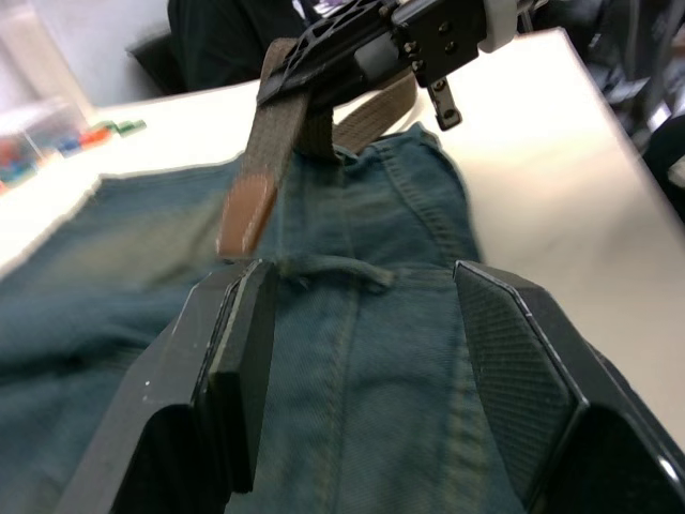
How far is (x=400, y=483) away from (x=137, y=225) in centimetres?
31.3

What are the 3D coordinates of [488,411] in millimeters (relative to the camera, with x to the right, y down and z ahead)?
(28, 30, 80)

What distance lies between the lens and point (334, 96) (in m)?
0.19

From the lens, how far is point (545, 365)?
61mm

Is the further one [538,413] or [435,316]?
[435,316]

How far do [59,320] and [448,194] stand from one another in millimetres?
259

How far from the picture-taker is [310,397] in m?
0.19

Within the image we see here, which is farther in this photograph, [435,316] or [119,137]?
[119,137]

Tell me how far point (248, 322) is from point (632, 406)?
0.06 m

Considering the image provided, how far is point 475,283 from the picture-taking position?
0.09 metres

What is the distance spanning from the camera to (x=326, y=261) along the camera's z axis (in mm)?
245

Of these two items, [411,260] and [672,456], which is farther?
[411,260]

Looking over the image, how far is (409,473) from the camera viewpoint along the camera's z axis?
0.15 m

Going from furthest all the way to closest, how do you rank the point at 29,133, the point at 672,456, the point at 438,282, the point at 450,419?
the point at 29,133, the point at 438,282, the point at 450,419, the point at 672,456

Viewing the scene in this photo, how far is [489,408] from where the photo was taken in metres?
0.08

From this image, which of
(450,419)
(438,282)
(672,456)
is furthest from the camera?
(438,282)

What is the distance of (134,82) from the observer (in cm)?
83.8

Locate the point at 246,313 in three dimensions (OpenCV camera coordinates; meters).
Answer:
(-0.016, 0.009, 0.069)

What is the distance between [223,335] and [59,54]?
81.5 centimetres

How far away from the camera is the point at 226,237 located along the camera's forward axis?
189 mm

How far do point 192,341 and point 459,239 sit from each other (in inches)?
8.54

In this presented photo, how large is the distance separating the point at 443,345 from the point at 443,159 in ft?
0.56

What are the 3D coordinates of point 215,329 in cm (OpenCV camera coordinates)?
(-1.9, 1.1, 6.5)
